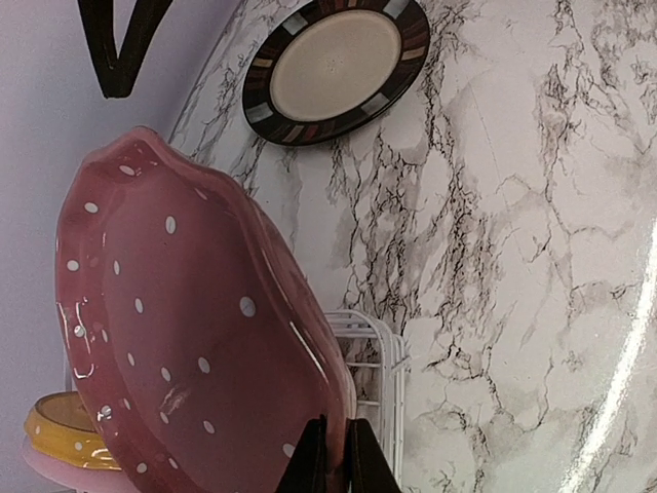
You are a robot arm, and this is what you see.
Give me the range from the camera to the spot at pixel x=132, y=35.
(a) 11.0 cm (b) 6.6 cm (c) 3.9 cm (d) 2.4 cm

a

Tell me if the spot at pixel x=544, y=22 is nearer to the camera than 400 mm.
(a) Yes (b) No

a

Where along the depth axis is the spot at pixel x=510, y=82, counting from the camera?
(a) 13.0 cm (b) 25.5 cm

b

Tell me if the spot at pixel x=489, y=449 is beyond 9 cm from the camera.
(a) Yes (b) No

a

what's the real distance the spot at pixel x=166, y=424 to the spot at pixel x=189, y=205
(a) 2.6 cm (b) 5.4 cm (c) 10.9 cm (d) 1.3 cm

c

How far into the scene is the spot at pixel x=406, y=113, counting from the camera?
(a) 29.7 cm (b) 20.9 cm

a

